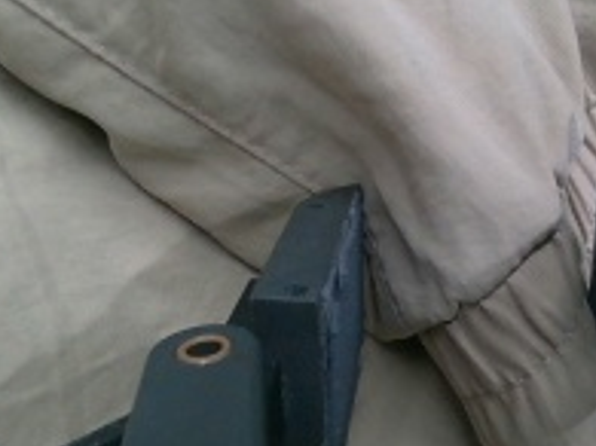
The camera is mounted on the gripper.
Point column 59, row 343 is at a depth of 4 in.
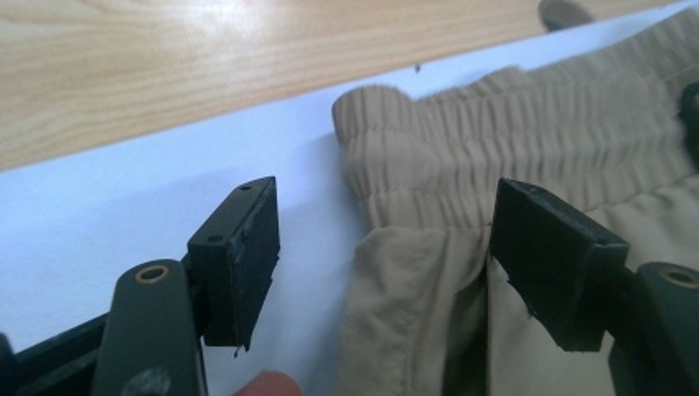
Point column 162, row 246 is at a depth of 4 in.
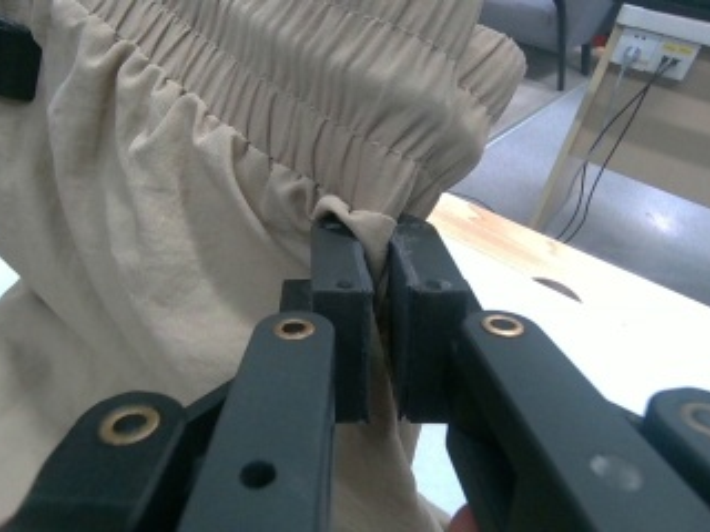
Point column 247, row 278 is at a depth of 5 in.
